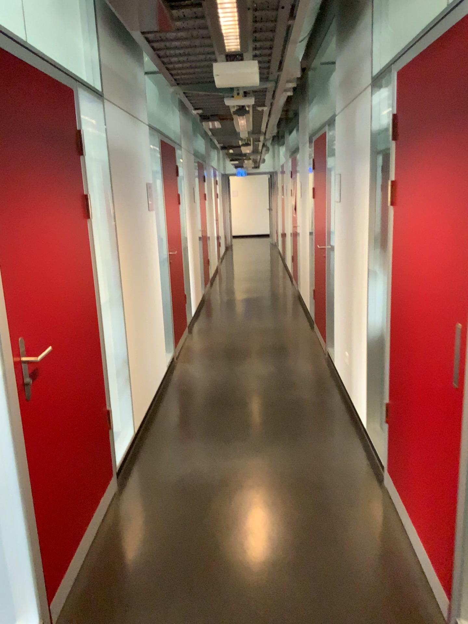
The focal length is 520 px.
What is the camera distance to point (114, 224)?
3203mm

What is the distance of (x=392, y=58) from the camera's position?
2.36m

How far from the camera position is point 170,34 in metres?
2.53

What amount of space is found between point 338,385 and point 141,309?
71.0 inches

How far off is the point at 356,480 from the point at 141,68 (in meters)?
3.20

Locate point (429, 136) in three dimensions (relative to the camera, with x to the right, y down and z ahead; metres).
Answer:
(0.73, -0.63, 1.93)

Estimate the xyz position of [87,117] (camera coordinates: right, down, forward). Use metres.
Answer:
(-0.78, -1.01, 2.78)

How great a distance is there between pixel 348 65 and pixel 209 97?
3.93 feet

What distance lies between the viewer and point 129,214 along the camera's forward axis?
11.3ft

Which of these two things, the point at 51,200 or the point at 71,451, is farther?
the point at 71,451

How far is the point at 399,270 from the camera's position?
2.35 meters

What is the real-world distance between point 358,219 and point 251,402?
1.63 metres

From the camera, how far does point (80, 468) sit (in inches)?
93.6

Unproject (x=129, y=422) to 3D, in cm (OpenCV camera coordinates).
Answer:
(-67, 75, 335)

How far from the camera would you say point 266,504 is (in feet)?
8.87

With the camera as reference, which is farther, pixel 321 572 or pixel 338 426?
pixel 338 426

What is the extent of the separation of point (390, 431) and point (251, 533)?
0.88 m

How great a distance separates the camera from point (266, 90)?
11.8ft

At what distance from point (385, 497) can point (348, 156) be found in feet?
6.90

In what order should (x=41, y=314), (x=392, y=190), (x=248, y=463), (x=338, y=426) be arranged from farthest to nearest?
(x=338, y=426), (x=248, y=463), (x=392, y=190), (x=41, y=314)

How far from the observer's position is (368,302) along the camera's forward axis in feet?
10.3

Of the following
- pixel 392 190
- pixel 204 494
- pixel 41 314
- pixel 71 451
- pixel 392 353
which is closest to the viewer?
pixel 41 314

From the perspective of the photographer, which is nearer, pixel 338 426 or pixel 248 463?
pixel 248 463
